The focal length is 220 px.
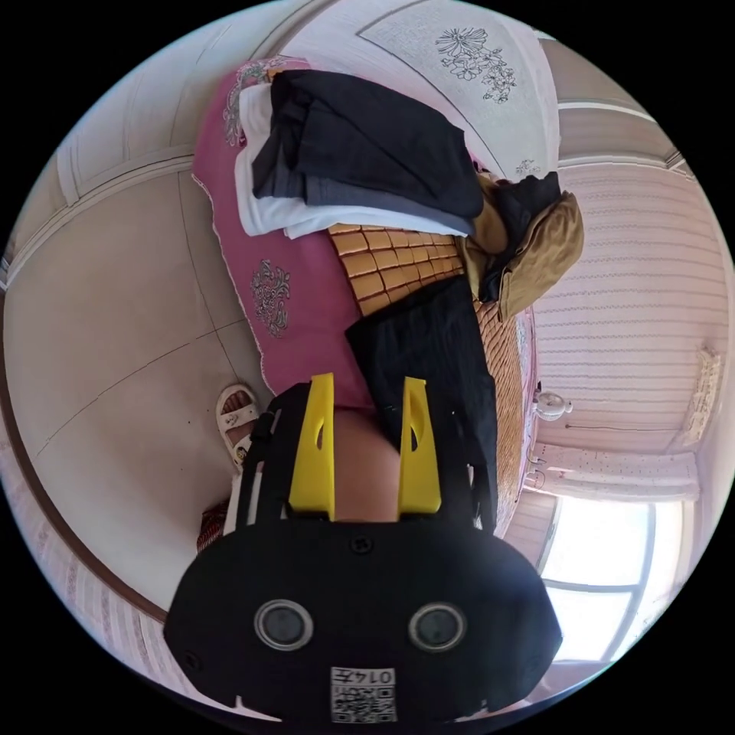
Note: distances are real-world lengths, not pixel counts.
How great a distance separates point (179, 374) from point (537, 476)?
2.68 m

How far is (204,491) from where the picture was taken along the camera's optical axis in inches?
18.67

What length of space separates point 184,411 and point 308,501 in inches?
24.89

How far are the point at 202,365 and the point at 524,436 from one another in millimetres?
1535

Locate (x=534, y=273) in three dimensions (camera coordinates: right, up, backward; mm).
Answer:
(337, 208, -336)

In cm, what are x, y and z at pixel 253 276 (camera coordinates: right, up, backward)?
(-19.5, 16.6, -31.1)

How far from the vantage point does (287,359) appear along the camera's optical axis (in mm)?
342

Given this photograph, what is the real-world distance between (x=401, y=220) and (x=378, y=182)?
0.203 ft

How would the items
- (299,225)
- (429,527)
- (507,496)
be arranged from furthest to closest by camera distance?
(507,496), (299,225), (429,527)

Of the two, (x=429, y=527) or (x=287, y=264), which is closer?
(x=429, y=527)

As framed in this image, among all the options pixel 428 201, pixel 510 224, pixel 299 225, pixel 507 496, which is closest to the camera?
pixel 299 225

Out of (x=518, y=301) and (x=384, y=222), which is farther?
(x=518, y=301)

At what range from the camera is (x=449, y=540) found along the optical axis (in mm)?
46

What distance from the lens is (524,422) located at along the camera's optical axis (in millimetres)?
1010

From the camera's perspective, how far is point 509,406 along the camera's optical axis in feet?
2.28

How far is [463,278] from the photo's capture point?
0.35m

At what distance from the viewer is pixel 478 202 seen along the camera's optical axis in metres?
0.26

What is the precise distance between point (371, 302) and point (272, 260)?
15.5 centimetres

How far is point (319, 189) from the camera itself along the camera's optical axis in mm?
143

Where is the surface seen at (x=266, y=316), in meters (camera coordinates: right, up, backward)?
(-0.170, 0.098, -0.328)

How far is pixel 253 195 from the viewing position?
0.14 meters

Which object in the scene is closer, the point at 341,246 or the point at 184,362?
the point at 341,246

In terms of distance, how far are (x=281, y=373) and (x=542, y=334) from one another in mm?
2178
